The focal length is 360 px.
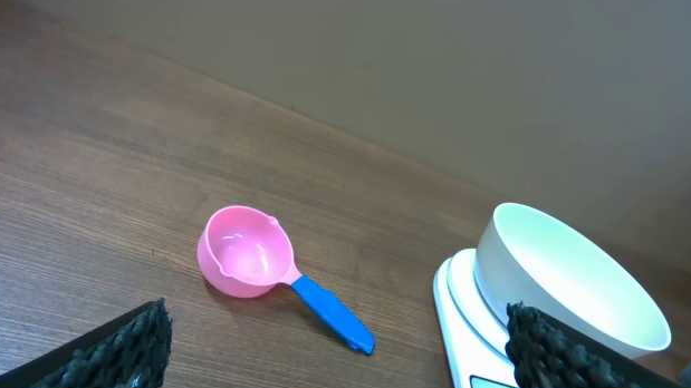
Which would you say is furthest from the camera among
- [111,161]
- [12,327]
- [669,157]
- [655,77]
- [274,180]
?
[669,157]

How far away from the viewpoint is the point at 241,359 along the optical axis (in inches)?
9.52

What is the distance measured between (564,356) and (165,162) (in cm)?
37.8

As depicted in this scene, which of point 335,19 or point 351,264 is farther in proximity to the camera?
point 335,19

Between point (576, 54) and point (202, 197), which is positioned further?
point (576, 54)

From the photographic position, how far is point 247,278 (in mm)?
289

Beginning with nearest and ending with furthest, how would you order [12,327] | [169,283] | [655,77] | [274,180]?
[12,327] → [169,283] → [274,180] → [655,77]

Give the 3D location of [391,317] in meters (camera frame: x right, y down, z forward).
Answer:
(0.041, 0.112, 0.327)

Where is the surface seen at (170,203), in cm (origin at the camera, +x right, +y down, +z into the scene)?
(-15.8, 0.9, 32.6)

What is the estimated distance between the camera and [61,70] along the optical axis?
41.9cm

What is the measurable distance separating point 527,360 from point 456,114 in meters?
0.55

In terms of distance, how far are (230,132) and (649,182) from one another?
723 millimetres

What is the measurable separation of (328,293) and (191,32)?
462mm

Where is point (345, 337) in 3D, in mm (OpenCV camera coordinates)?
(0, 110, 277)

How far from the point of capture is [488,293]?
1.024 feet

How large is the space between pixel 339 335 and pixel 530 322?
211 millimetres

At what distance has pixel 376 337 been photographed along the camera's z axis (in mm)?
303

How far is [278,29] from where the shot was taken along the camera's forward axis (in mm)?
534

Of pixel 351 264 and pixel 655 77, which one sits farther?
pixel 655 77

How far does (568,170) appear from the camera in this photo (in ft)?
2.10

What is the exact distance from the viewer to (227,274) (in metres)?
0.25

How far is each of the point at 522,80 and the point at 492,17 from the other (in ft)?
0.36

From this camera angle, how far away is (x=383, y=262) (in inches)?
15.10
